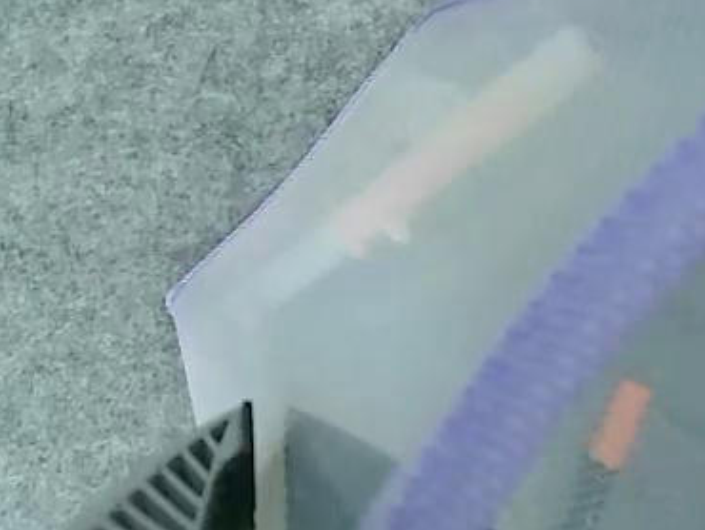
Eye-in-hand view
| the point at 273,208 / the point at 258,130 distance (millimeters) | 31 |
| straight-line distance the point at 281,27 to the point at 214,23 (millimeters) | 22 |
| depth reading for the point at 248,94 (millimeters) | 276 |
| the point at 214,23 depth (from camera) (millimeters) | 278 |
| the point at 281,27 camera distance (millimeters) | 277 |
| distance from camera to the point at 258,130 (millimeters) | 275 |
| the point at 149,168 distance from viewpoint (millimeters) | 275 |
